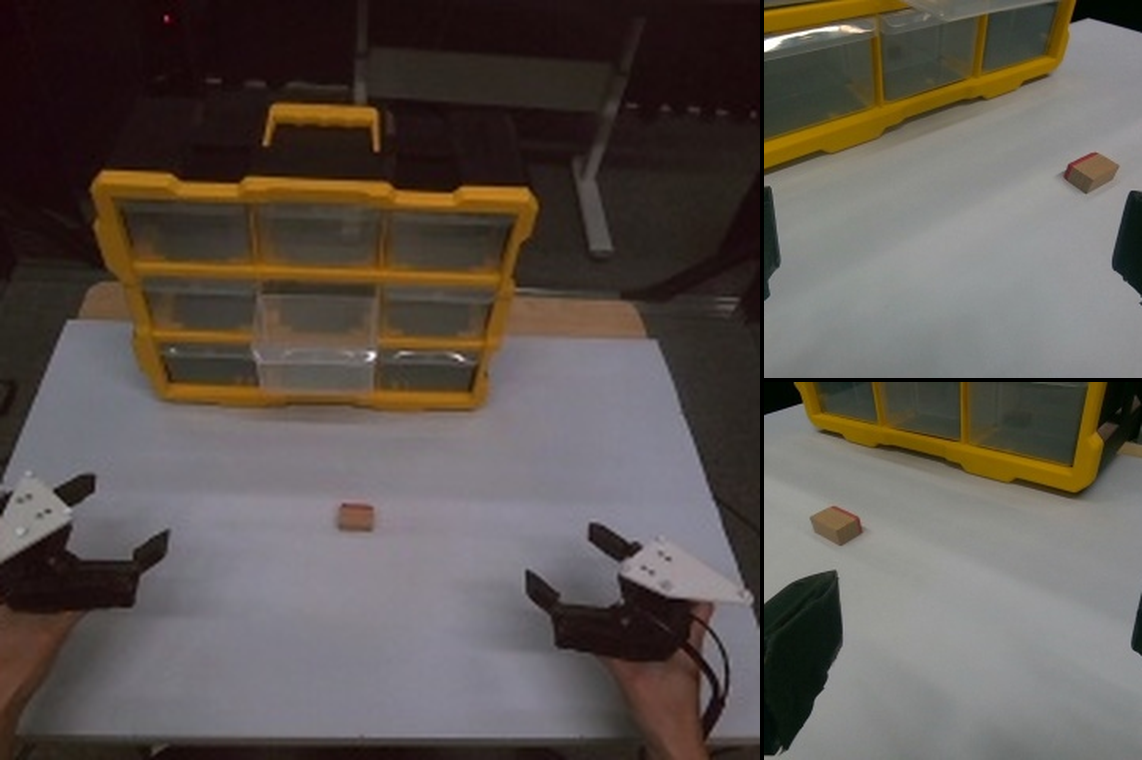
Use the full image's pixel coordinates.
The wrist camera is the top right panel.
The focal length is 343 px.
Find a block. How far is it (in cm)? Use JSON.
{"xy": [1090, 170], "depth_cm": 27.2}
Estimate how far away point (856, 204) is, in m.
0.265
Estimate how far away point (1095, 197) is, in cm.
27.1
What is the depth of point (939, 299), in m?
0.205
